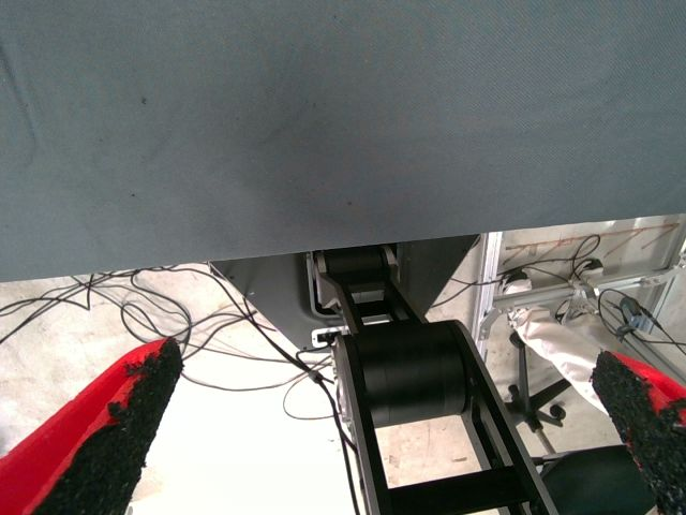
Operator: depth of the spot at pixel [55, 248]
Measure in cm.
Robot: About 19.7 centimeters.
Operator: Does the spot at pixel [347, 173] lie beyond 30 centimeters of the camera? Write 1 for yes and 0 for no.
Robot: 0
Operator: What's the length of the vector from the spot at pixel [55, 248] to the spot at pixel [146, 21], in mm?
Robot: About 113 millimeters.
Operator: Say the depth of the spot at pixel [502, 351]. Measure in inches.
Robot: About 64.1 inches.
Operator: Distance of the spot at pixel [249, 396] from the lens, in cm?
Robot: About 149.4 centimeters.
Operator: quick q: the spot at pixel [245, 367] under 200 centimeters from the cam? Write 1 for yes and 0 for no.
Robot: 1
